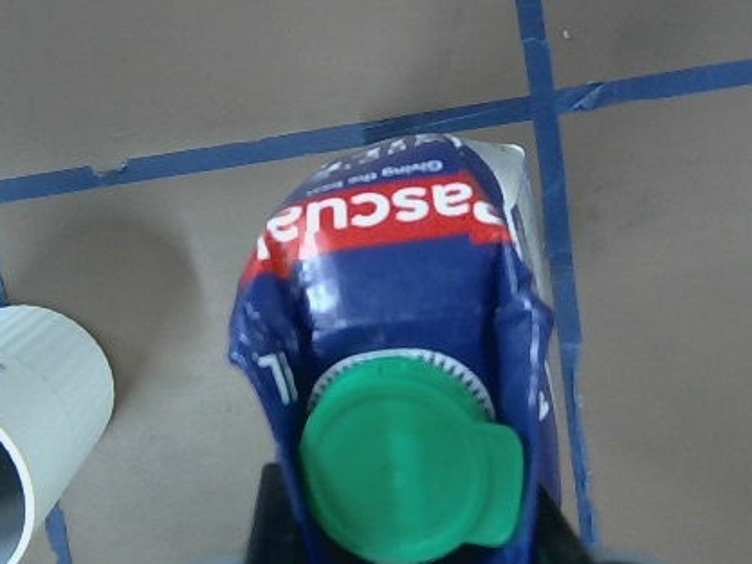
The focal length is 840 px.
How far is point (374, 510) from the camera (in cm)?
12.6
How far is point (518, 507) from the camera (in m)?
0.125
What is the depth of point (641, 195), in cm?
34.3
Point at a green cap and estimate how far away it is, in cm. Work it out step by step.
Location: (412, 473)
Endpoints: (305, 476), (517, 440)
Span in pixels = √((517 − 305)² + (476 − 440)²) = 215 px
Real span ≈ 3.2 cm
Depth = focal length × real span / span in pixels = 840 × 3.2 / 215 = 12.5 cm
